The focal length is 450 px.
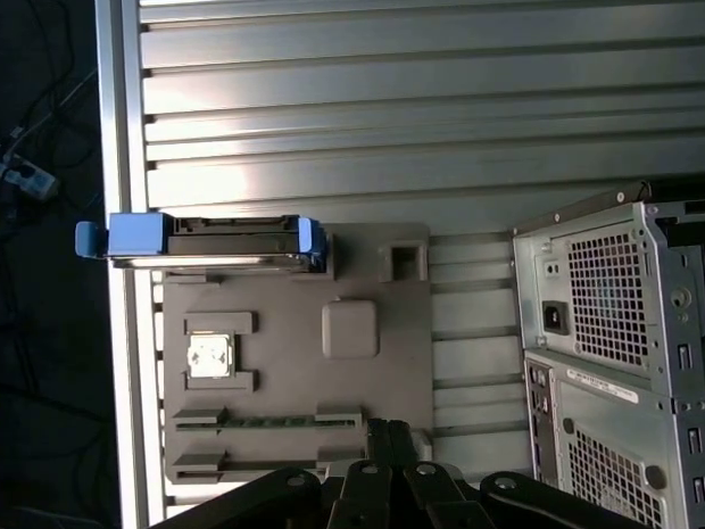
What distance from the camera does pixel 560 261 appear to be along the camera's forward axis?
32.6 cm

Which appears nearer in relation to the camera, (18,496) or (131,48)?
(131,48)

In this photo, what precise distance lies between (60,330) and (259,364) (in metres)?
1.058

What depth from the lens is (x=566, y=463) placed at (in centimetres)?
30.6

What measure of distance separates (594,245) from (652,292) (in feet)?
0.254

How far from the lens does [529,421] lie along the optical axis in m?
0.369

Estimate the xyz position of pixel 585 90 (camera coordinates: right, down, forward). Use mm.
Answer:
(199, -149, 384)

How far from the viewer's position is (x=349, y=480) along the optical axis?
104 millimetres

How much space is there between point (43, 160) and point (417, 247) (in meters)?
1.245

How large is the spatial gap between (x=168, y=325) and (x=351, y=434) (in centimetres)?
17.2

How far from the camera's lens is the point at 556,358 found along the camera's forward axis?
317mm

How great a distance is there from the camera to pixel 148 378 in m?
0.367

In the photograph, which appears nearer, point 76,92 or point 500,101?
point 500,101

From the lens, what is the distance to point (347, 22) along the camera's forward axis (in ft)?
1.254

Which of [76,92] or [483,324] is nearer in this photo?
[483,324]

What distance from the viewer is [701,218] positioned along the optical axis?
0.212m

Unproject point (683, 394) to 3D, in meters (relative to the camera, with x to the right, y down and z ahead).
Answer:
(0.151, 0.059, 0.203)

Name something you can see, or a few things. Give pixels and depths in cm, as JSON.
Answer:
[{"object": "disk", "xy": [214, 234], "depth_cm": 22.0}]
